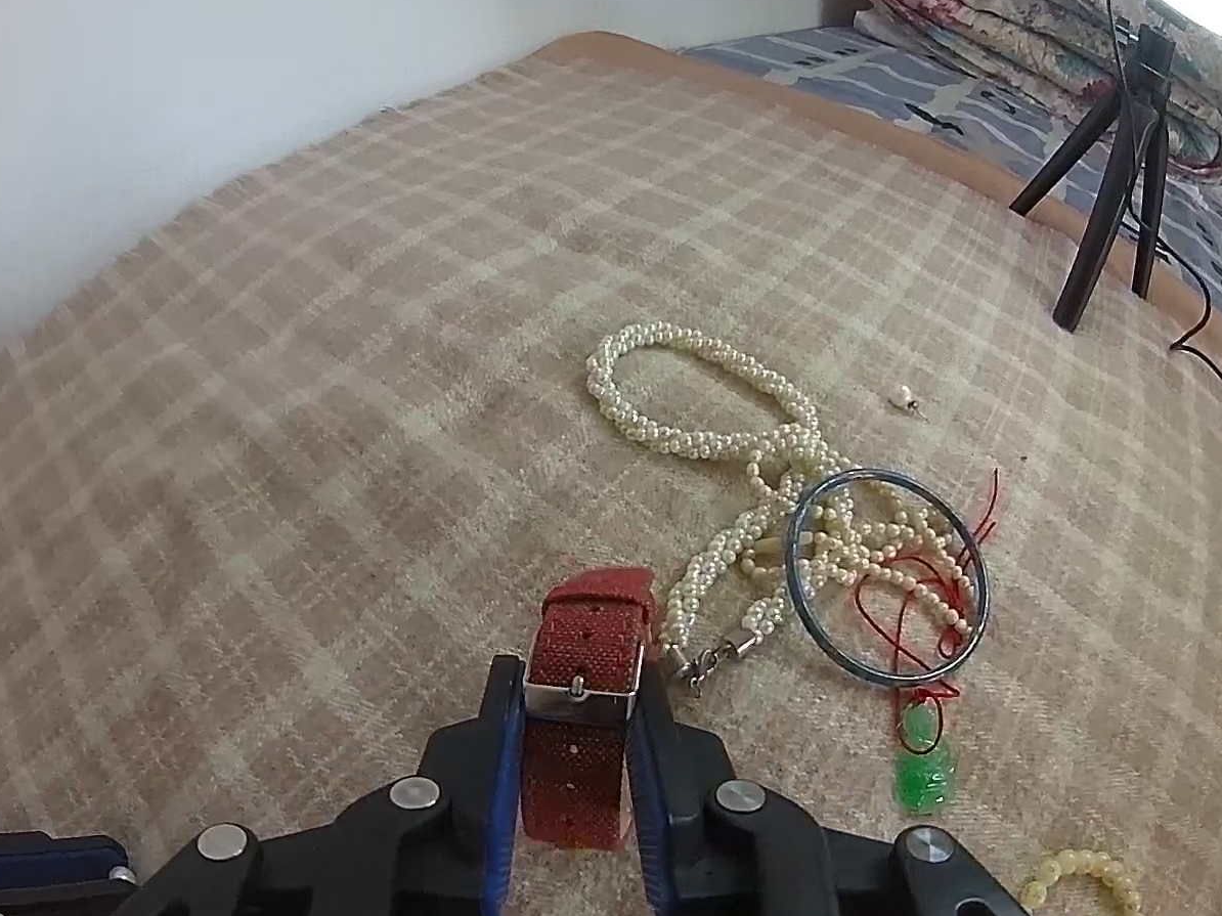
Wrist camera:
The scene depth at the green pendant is 13.5 cm.
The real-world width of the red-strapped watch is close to 1.8 cm.
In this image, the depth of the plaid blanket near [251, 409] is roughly 22.5 cm.
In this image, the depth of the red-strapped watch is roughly 11.7 cm.
